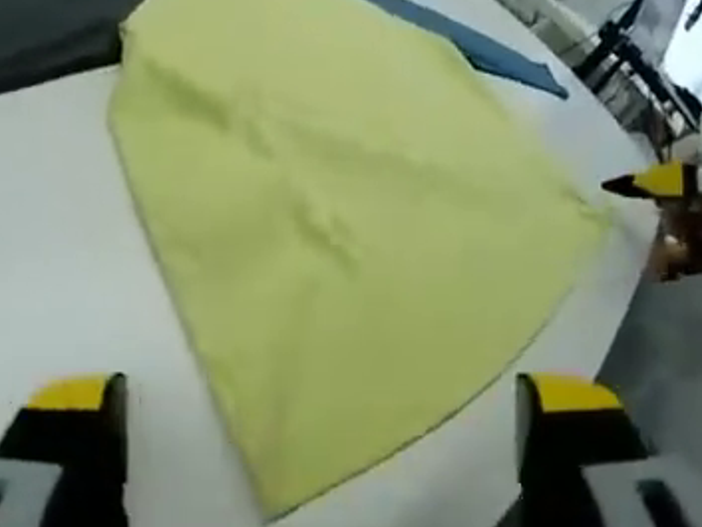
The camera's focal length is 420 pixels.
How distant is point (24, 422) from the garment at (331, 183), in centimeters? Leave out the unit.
17.5
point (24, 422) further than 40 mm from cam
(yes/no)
yes
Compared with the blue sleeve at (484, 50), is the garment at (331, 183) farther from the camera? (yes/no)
no
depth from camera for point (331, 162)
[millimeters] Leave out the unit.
217
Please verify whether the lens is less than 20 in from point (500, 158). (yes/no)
yes
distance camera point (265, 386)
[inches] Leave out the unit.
6.0
